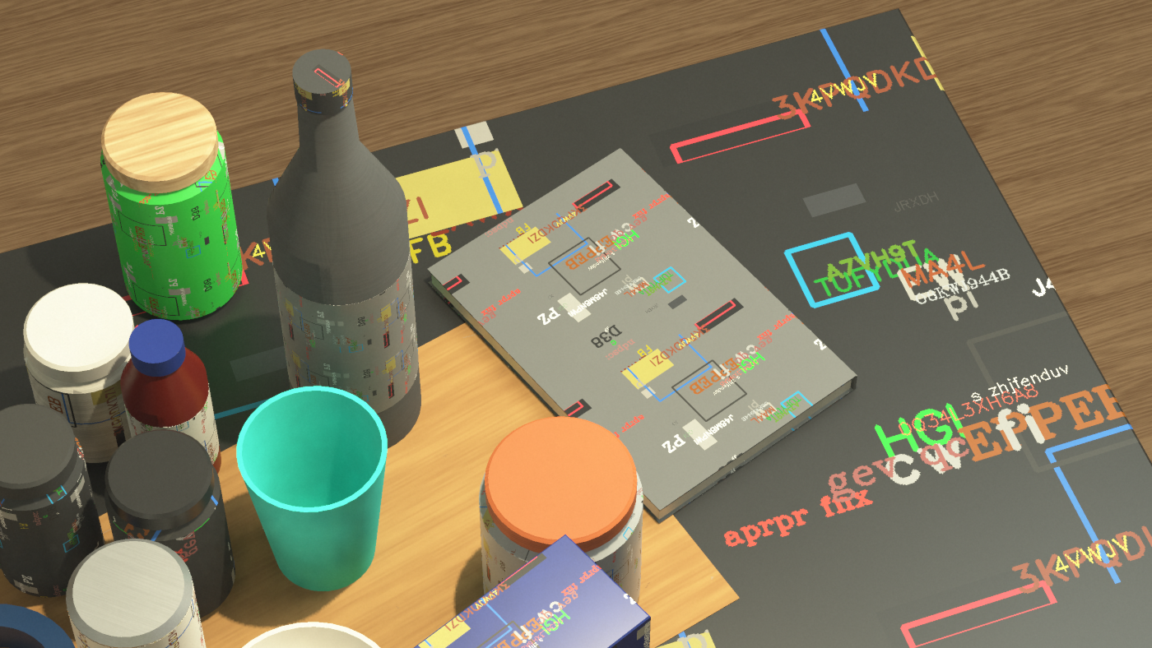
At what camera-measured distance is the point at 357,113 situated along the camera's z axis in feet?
9.27

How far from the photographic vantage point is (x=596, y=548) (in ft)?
5.26

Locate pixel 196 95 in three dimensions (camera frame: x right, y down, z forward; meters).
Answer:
(-0.359, -0.216, 2.839)

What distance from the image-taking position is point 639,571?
1671 mm

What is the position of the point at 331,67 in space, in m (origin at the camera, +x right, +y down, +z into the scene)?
(-0.125, -0.131, 1.535)

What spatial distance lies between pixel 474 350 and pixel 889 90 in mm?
331

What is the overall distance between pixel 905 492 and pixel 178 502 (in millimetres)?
426

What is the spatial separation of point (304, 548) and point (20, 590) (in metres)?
0.17

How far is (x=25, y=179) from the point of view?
9.122 feet

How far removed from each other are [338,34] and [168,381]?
1262mm

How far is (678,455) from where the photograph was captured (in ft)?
5.70

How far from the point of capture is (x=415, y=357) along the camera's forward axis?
5.670ft

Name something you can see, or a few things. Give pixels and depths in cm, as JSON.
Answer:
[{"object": "bottle", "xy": [168, 386], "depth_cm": 166.2}, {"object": "jar", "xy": [560, 498], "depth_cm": 160.3}]

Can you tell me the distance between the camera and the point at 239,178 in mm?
2781

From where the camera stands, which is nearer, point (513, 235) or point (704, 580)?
point (704, 580)

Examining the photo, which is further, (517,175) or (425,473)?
(517,175)

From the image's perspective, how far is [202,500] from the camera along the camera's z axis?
161.0 cm

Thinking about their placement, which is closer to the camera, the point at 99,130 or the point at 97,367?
the point at 97,367
